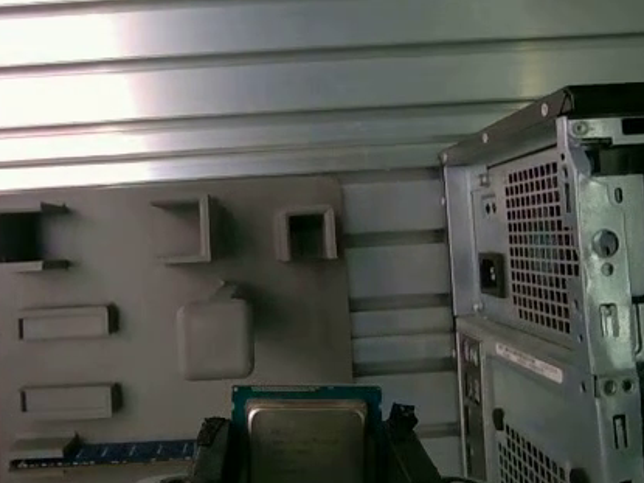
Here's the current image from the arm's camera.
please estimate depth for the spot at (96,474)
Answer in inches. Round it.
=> 14 inches
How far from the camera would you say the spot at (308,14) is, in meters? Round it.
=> 0.39 meters
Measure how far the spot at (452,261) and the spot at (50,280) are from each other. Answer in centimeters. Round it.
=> 25 centimeters
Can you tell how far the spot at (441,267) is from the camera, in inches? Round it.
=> 16 inches
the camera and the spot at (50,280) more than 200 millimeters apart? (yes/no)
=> yes
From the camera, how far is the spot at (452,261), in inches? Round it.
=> 15 inches
